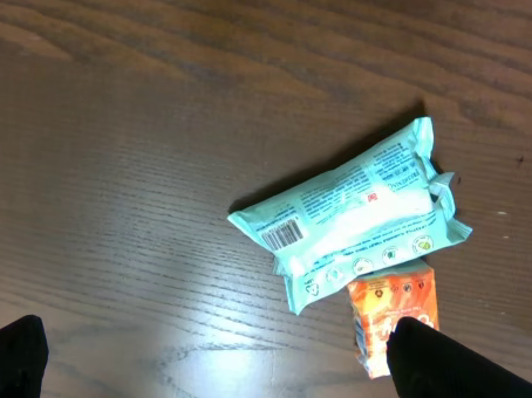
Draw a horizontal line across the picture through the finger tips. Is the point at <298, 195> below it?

No.

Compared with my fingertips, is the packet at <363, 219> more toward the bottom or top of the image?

Top.

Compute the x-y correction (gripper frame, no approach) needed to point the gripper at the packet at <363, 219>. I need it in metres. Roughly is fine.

Right: 0.09 m / down: 0.04 m.

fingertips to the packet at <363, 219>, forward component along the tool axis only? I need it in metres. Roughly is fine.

0.13 m.

